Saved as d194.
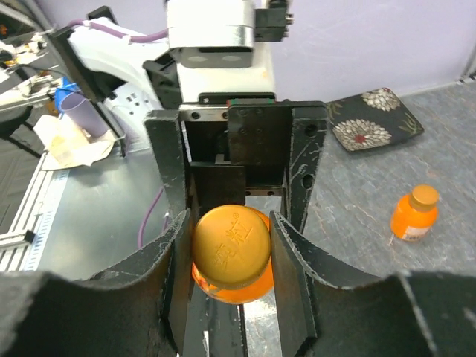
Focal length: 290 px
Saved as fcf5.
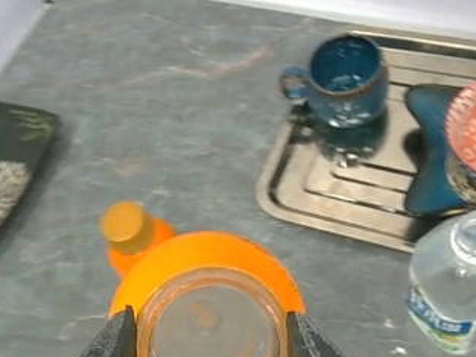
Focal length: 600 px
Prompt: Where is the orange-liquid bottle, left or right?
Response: Left

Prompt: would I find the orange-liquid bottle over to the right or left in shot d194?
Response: Right

